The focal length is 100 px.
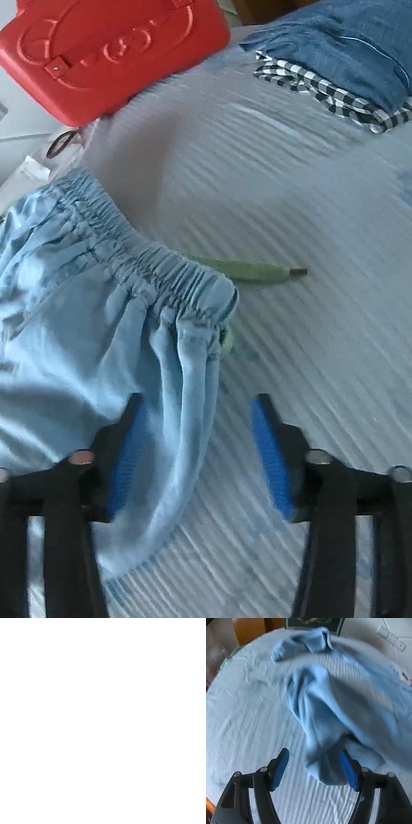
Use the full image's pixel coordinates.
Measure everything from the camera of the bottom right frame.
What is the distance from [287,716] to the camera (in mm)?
174

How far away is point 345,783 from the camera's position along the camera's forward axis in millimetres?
129

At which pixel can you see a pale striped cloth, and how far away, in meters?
[242,729], 0.159 meters

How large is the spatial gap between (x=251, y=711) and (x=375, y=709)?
26.3cm

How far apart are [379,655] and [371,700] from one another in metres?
0.397

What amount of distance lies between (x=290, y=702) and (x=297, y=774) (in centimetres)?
12.3

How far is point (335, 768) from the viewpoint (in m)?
0.138

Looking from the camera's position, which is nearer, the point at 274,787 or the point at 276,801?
the point at 274,787

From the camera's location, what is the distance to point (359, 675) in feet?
0.758

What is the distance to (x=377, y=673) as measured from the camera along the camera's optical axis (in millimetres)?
253

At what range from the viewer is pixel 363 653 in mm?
293

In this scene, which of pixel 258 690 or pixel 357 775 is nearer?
pixel 357 775

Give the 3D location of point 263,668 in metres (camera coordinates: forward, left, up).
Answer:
(0.210, 0.118, 0.138)

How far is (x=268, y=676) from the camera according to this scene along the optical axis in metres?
0.201

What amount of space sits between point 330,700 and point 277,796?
0.590 ft

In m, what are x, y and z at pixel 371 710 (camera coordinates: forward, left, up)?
(0.181, -0.135, 0.025)

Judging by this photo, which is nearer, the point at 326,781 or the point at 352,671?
the point at 326,781

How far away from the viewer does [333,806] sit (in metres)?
0.126

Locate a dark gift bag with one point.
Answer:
(313, 622)
